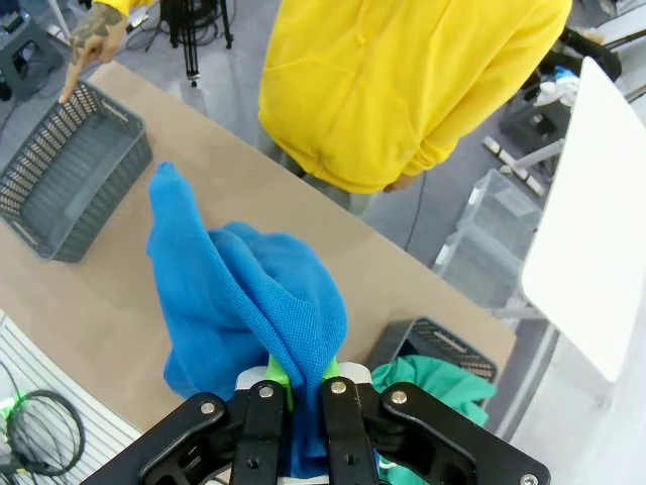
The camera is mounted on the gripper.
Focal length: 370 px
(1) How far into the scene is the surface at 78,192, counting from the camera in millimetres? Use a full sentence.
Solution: Measured from the camera, the surface at 78,192 is 629 mm away.
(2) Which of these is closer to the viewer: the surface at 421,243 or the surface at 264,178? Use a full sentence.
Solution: Comparing the surface at 421,243 and the surface at 264,178, the smaller distance from the camera belongs to the surface at 264,178.
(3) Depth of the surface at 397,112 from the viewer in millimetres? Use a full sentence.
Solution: The z-distance from the camera to the surface at 397,112 is 572 mm.
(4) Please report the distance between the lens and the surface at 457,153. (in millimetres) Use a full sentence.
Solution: Relative to the camera, the surface at 457,153 sits at a depth of 1908 mm.
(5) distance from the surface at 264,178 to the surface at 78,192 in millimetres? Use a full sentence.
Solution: Going straight from the surface at 264,178 to the surface at 78,192 covers 396 mm.
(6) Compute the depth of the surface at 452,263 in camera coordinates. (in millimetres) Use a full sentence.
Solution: Relative to the camera, the surface at 452,263 sits at a depth of 1771 mm.
